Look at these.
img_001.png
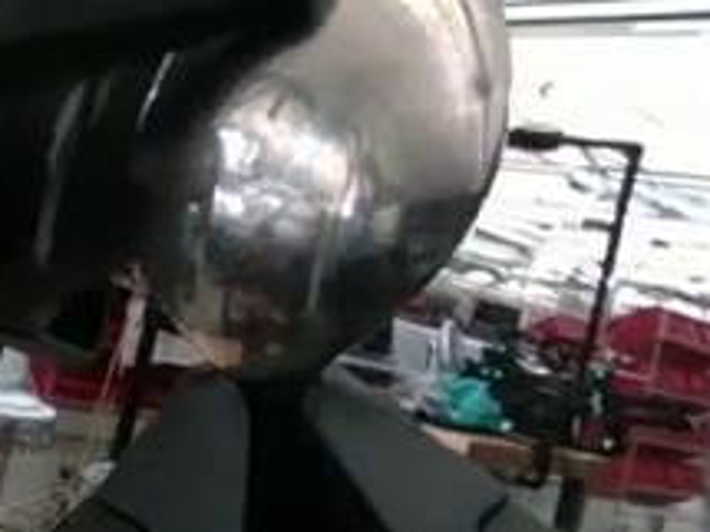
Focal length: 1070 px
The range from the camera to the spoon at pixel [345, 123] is 10.2 centimeters.
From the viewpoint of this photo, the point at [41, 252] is 15.8 centimeters away.
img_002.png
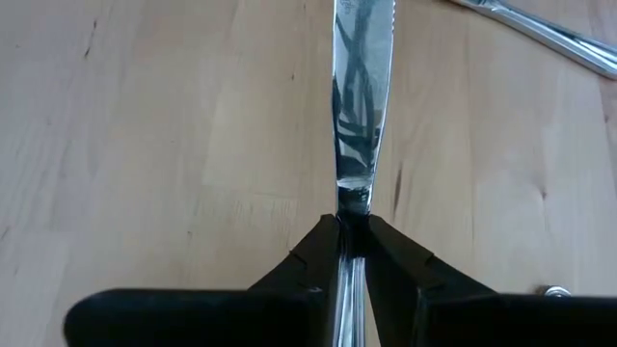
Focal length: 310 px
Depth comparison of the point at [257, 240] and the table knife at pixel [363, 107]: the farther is the point at [257, 240].
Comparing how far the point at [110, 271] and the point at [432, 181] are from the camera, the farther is the point at [432, 181].
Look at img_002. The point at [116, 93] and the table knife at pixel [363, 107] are 12.3 centimeters apart.
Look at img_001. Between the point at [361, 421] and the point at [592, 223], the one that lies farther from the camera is the point at [592, 223].
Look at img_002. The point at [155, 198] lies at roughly 14.0 centimeters from the camera.
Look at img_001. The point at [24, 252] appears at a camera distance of 15.9 centimeters.
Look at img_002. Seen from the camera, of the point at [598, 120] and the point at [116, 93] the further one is the point at [598, 120].
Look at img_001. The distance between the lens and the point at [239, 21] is 11.0 centimeters.
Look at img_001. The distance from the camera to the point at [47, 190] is 15.9 centimeters.
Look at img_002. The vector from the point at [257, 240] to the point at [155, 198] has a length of 5.0 centimeters.
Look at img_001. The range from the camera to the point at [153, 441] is 8.4 centimeters.
